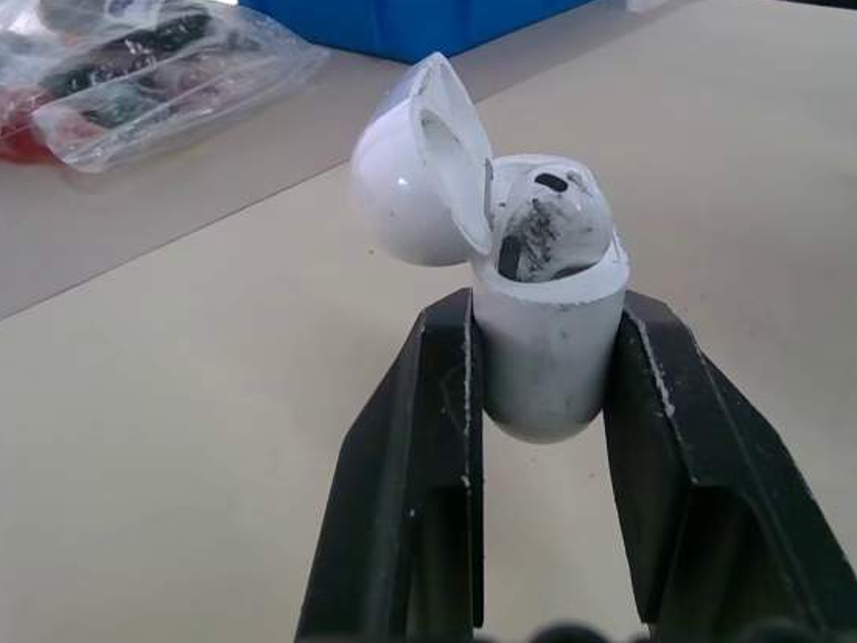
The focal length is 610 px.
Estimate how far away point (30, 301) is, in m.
0.209
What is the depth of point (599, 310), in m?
0.073
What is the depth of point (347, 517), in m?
0.060
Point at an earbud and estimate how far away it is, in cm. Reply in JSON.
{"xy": [556, 221], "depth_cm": 7.2}
